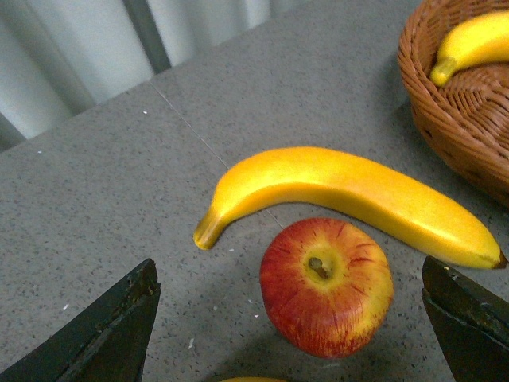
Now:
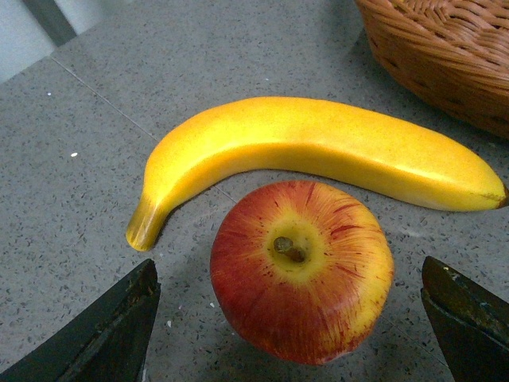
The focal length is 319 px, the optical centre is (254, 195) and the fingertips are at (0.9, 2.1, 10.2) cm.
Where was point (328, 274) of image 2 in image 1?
[343, 289]
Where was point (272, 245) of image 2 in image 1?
[307, 262]
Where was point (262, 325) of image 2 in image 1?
[292, 315]
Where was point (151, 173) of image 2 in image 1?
[220, 192]
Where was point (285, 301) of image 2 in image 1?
[310, 301]
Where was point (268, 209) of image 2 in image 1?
[308, 236]
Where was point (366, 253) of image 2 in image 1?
[373, 280]
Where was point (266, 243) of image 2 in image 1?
[303, 259]
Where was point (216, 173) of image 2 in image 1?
[269, 200]
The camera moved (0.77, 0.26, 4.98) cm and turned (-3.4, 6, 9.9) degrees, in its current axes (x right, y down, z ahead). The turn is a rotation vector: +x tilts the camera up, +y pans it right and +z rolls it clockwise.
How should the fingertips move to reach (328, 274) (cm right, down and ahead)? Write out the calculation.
Match in image 1: (343, 289)
Lens distortion: small
With the camera's turn undone = (343, 289) rotated by (3.4, -6, -9.9) degrees = (320, 254)
Disparity in y = 254 - 274 = -20 px
Pixels from centre = 254 - 195 = 59 px
Depth = (focal length * move down - pixels from centre * move ahead) / disparity = (319 * 0.26 - 59 * 4.98) / (-20) = (82.94 - 293.82) / (-20) = -210.88 / (-20) = 10.5 cm
Right of the camera = (x - centre x) * depth / focal length = (328 - 254) * 10.5 / 319 = 2.4 cm
Down from the camera = (y - centre y) * depth / focal length = (274 - 195) * 10.5 / 319 = 2.6 cm
Offset = (right, down, depth) - fingertips = (2.4, 2.6, 10.5) - (0.9, 2.1, 10.2) = (1.5, 0.5, 0.3) cm
Between the fingers? yes
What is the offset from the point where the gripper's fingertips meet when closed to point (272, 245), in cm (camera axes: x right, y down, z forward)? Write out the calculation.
Match in image 1: (307, 262)
Lens distortion: small
With the camera's turn undone = (307, 262) rotated by (3.4, -6, -9.9) degrees = (282, 235)
Disparity in x = 282 - 272 = 10 px
Pixels from centre = 282 - 254 = 28 px
Depth = (focal length * move right - pixels from centre * move ahead) / disparity = (319 * 0.77 - 28 * 4.98) / 10 = (245.63 - 139.44) / 10 = 106.19 / 10 = 10.6 cm
Right of the camera = (x - centre x) * depth / focal length = (272 - 254) * 10.6 / 319 = 0.6 cm
Down from the camera = (y - centre y) * depth / focal length = (245 - 195) * 10.6 / 319 = 1.7 cm
Offset = (right, down, depth) - fingertips = (0.6, 1.7, 10.6) - (0.9, 2.1, 10.2) = (-0.3, -0.4, 0.4) cm
Between the fingers? maybe
